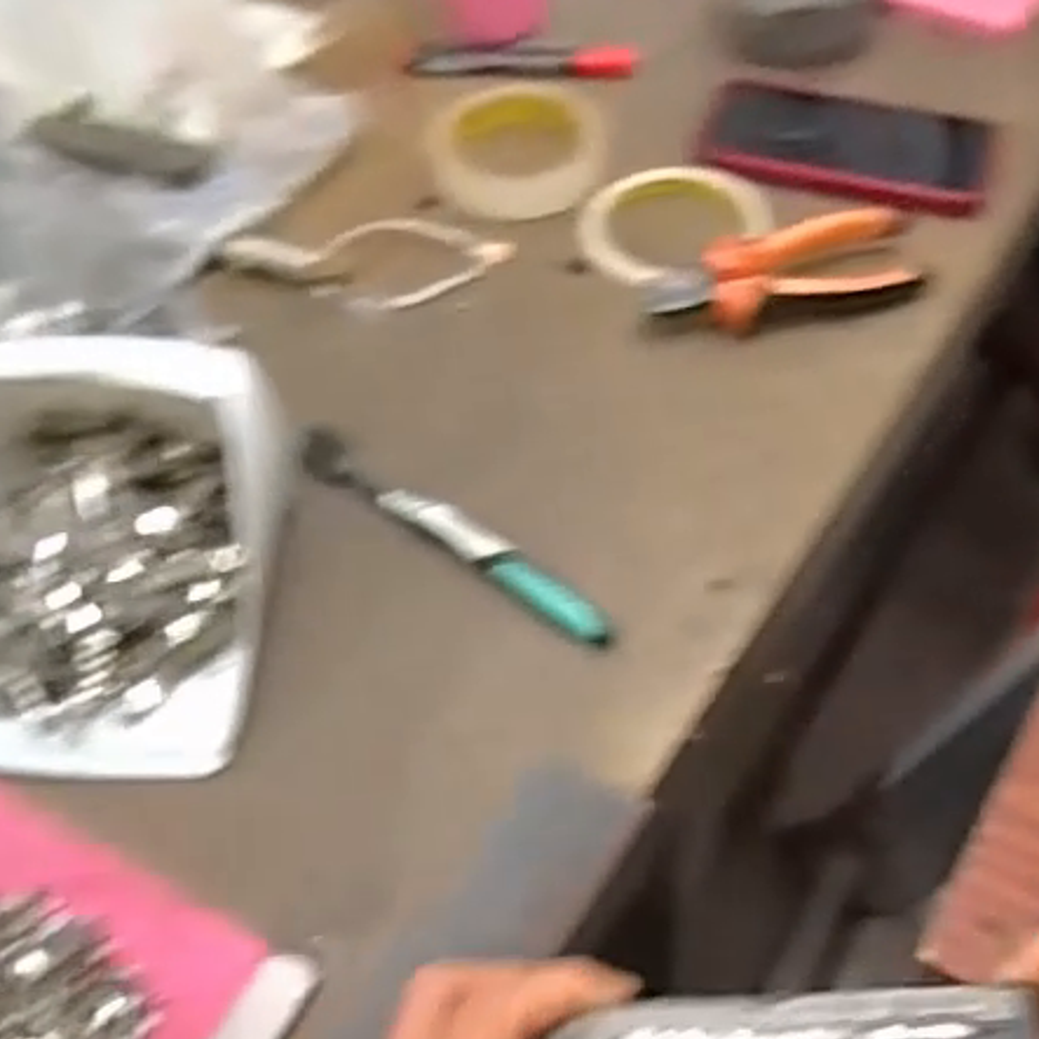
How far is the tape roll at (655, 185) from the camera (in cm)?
71.0
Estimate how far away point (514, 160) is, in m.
0.741
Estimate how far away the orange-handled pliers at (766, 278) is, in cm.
68.3
